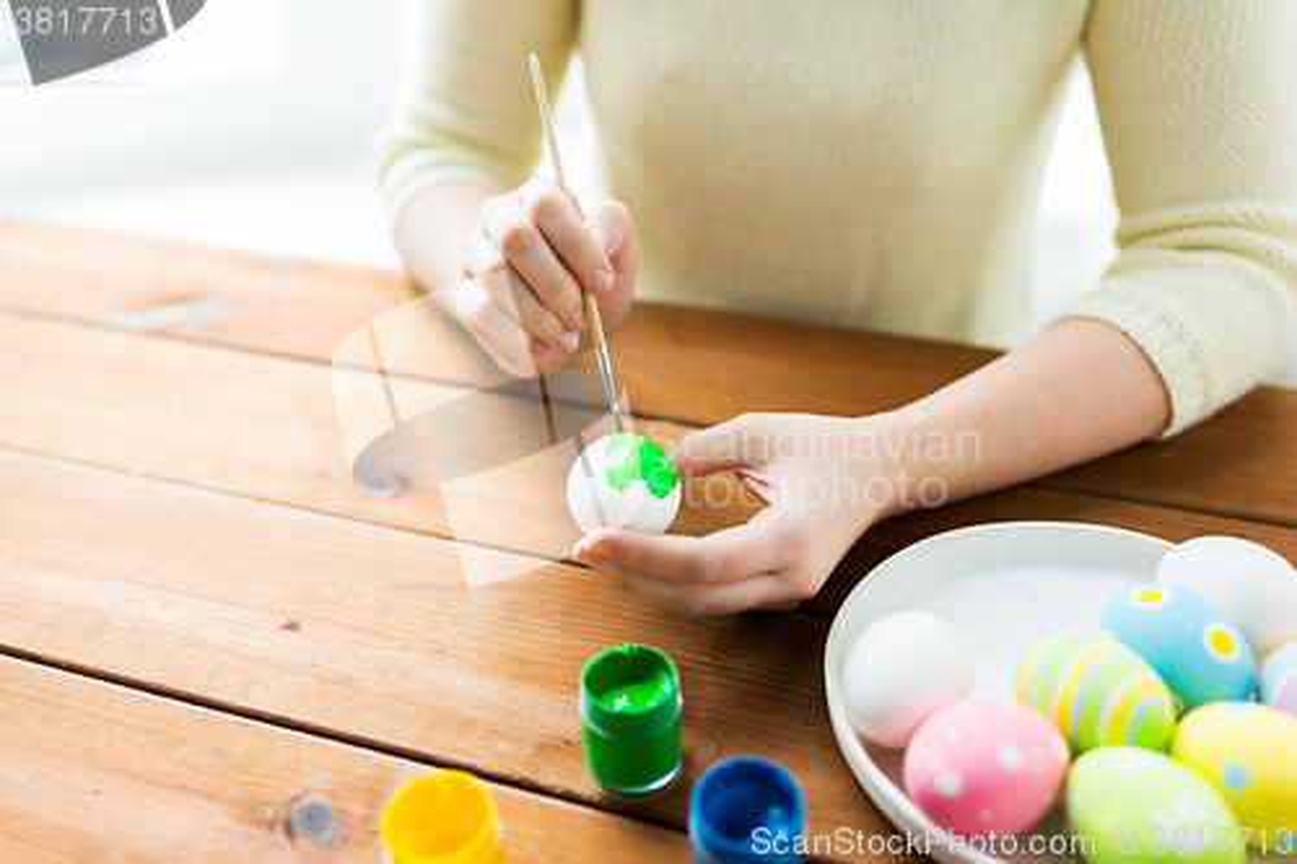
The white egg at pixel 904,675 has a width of 0.05 m.
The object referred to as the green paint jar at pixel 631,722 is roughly 0.05 m long.
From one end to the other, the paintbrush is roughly 0.17 m.
